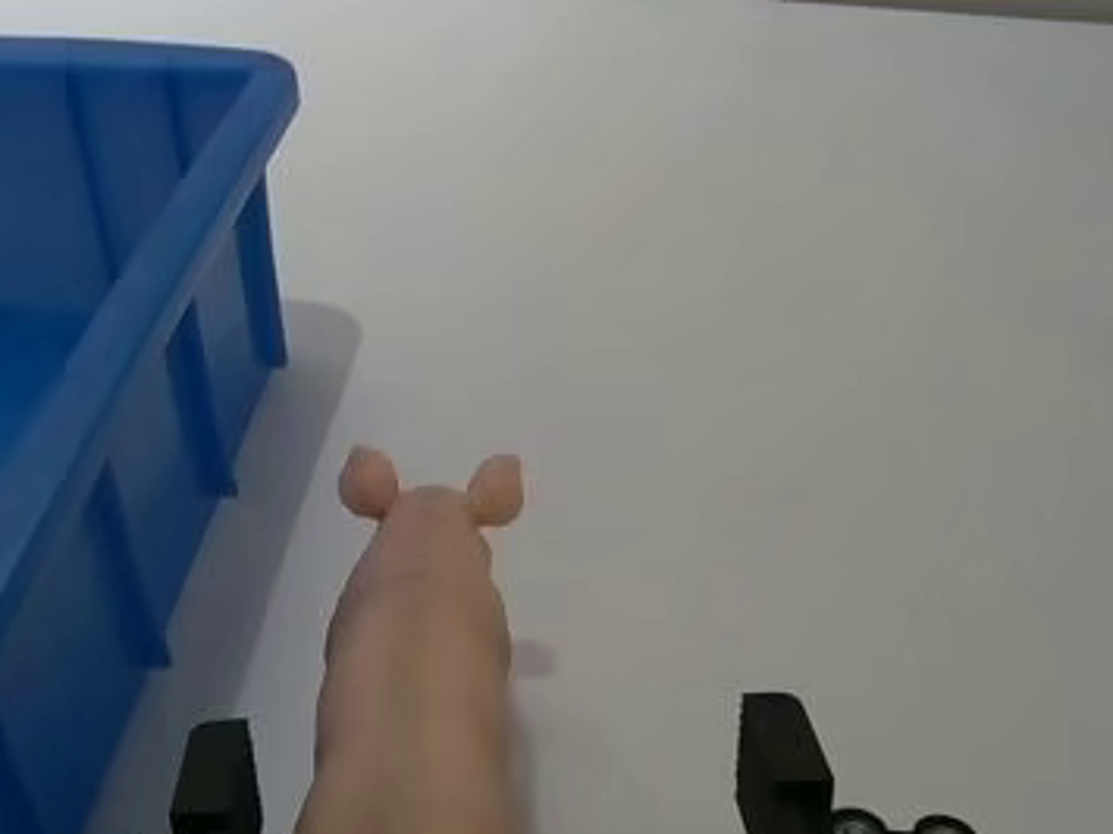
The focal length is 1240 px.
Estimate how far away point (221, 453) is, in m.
0.258
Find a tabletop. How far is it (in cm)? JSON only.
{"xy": [970, 305], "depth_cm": 32.6}
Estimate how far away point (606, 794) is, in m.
0.217
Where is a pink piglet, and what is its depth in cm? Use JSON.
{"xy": [406, 741], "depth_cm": 15.9}
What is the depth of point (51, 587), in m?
0.182
